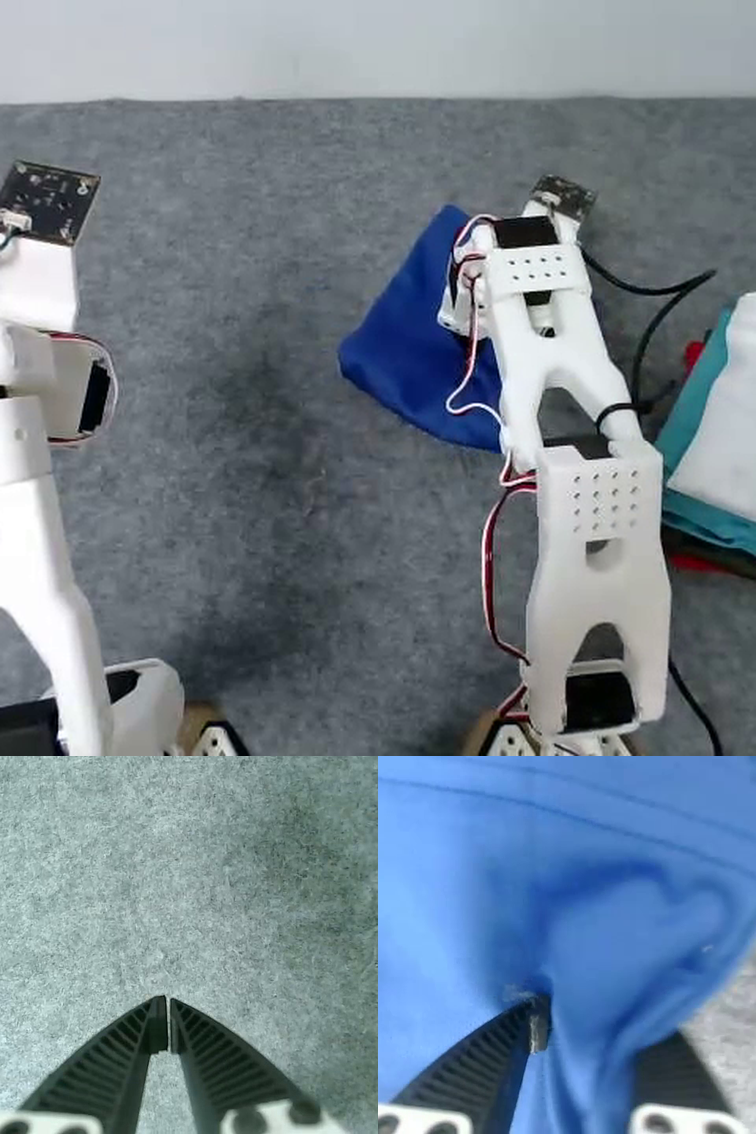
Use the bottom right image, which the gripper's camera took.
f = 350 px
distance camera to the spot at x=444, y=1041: 12.9 centimeters
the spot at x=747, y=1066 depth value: 11.9 centimeters
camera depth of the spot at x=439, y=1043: 13.0 centimeters
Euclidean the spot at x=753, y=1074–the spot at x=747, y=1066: 0.4 centimeters
